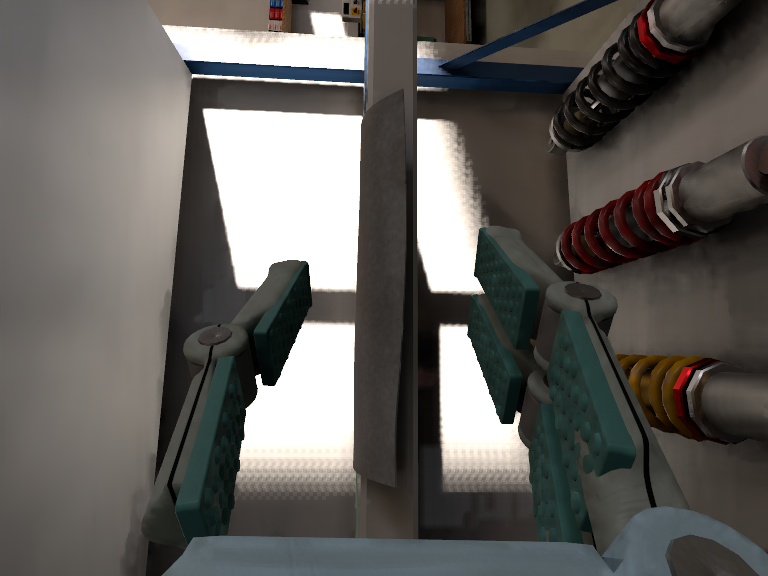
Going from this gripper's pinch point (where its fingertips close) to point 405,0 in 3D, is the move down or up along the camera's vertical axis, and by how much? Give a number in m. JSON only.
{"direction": "up", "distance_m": 0.185}

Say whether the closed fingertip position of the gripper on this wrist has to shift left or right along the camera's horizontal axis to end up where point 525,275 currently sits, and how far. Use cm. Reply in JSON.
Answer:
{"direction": "right", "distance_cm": 3.3}

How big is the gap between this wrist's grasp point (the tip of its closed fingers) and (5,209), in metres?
0.398

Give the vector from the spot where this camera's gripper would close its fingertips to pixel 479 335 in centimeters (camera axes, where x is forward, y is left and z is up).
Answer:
(0.5, -3.1, -1.1)

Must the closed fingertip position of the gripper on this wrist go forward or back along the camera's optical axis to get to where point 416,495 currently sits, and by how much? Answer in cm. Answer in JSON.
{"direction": "forward", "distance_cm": 7.2}

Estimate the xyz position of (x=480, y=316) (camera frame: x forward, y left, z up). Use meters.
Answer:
(0.135, -0.033, -0.010)

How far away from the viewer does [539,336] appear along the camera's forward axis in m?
0.094

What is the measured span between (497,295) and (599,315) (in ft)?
0.112

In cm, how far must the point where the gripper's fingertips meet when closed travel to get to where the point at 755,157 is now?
38.0

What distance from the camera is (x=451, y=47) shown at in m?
0.779

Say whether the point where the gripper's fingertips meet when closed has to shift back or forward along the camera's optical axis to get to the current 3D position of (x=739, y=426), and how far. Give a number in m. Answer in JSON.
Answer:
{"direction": "forward", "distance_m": 0.195}

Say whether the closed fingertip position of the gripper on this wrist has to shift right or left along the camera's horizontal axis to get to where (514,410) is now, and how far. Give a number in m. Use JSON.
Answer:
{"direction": "right", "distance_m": 0.034}

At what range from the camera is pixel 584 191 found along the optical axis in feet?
2.191

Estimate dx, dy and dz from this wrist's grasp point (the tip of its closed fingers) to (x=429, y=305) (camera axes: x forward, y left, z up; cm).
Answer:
(56.7, -7.9, -2.6)

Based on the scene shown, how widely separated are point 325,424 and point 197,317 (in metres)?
0.284

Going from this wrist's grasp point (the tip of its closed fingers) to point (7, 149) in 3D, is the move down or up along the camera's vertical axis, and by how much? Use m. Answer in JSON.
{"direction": "up", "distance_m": 0.126}

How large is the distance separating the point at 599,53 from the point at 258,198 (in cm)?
62.2

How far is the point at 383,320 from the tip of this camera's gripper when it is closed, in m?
0.066

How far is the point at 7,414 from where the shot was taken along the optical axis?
1.129ft

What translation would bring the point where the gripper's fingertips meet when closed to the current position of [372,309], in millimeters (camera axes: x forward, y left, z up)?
(71, 8, -5)
